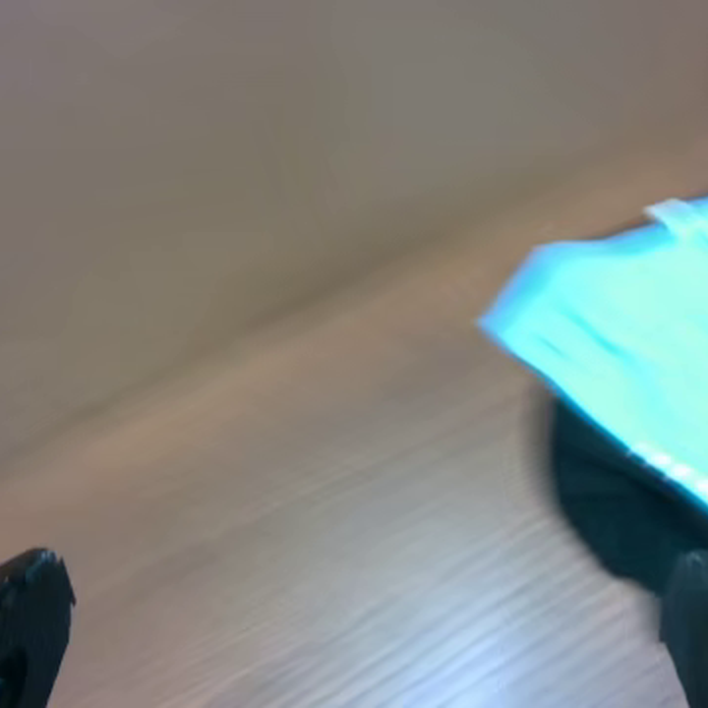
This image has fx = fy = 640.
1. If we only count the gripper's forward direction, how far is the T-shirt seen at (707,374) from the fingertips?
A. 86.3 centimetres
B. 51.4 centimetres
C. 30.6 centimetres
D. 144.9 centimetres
C
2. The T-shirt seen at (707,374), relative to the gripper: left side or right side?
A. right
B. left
A
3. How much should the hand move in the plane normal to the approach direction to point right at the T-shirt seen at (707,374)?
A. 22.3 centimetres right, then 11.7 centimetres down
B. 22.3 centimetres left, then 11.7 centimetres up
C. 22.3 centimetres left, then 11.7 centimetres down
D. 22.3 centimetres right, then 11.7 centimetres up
A
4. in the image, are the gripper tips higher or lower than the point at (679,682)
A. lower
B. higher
B
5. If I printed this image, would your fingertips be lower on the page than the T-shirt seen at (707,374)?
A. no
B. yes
B
